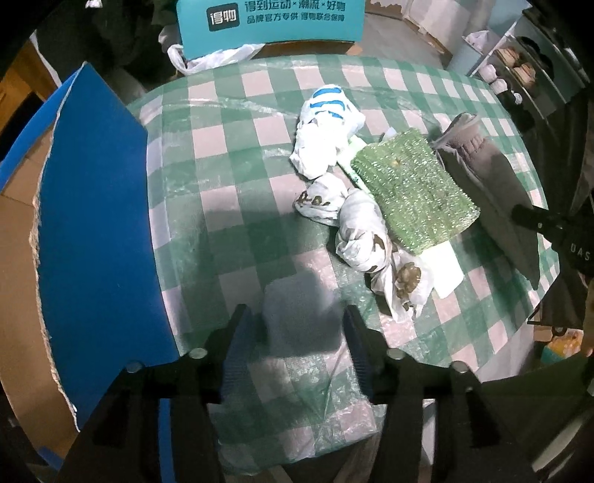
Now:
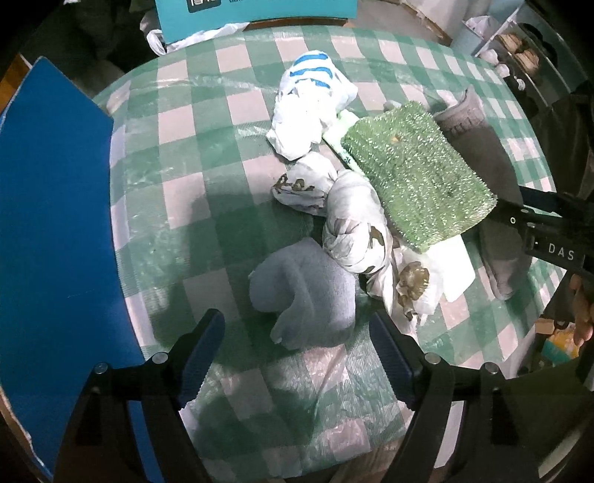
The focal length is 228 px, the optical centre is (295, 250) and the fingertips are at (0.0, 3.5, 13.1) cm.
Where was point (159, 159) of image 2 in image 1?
[196, 171]
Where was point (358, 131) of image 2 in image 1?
[365, 156]
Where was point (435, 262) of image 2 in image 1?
[427, 263]
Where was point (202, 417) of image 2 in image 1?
[228, 402]
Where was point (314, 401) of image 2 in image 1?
[327, 384]
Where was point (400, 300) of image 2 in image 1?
[398, 294]
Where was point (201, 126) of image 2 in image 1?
[231, 145]
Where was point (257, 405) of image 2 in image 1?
[277, 388]
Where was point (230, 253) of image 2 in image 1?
[259, 254]
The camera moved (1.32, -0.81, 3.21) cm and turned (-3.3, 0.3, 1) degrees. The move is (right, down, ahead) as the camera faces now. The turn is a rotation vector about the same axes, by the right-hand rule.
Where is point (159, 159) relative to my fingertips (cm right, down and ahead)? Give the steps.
Same point in image 1: (196, 171)
Lens distortion: too large to triangulate
Depth by eye ~ 13.8 cm
Right of the camera ~ -10.2 cm
Down from the camera ~ -6.8 cm
From the fingertips = (right, down, depth) - fingertips = (-10.2, -6.8, 13.8) - (0.0, 3.5, 13.1) = (-10.2, -10.3, 0.7) cm
Between the fingers? no
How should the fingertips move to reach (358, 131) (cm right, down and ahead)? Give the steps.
Same point in image 1: (365, 156)
Lens distortion: too large to triangulate
Depth by eye ~ 14.5 cm
Right of the camera ~ 4.6 cm
Down from the camera ~ -8.6 cm
From the fingertips = (right, down, depth) - fingertips = (4.6, -8.6, 14.5) - (0.0, 3.5, 13.1) = (4.6, -12.1, 1.4) cm
Between the fingers? no
